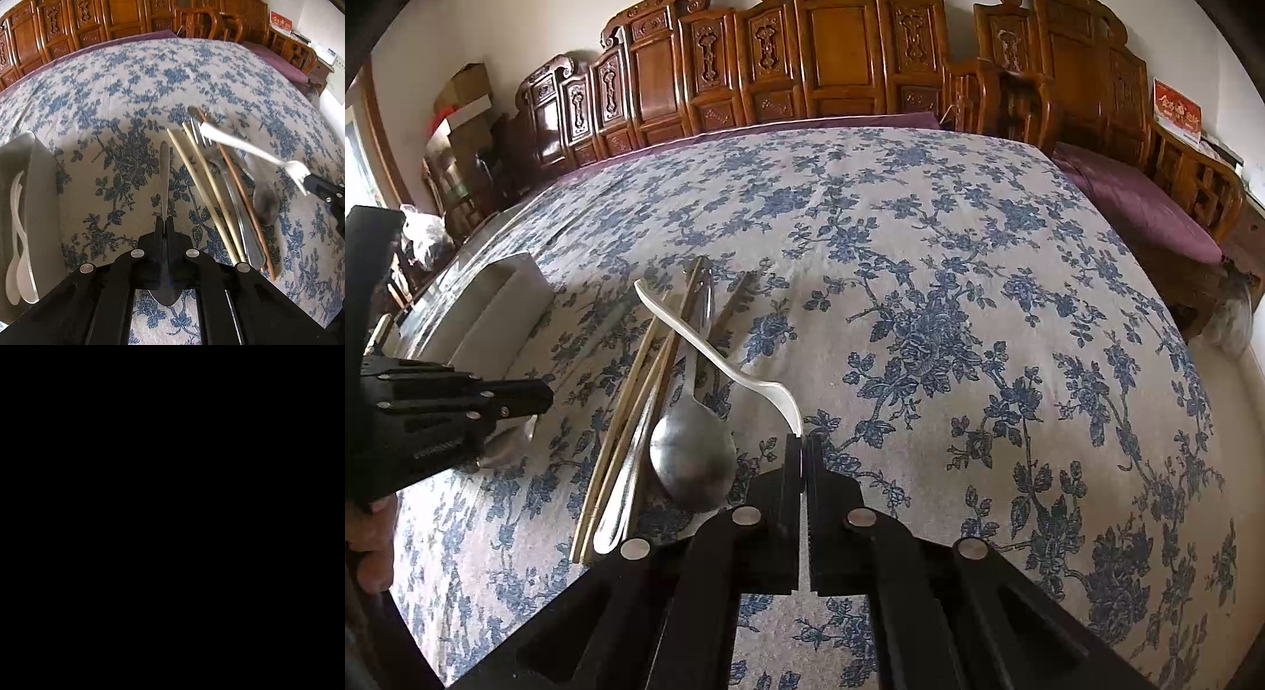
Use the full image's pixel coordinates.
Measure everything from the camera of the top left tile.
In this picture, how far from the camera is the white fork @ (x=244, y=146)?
The camera is 14.1 cm from the white fork @ (x=244, y=146).

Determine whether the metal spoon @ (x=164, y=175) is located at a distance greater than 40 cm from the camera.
No.

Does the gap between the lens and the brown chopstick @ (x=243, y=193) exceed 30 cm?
No.

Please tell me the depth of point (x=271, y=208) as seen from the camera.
The camera is 14.3 cm from point (x=271, y=208).

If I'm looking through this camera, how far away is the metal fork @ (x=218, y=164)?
Maybe 17.5 cm.

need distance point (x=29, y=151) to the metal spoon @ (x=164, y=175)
Looks like 17.5 cm.

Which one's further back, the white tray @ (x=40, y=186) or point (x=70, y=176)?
It's point (x=70, y=176).

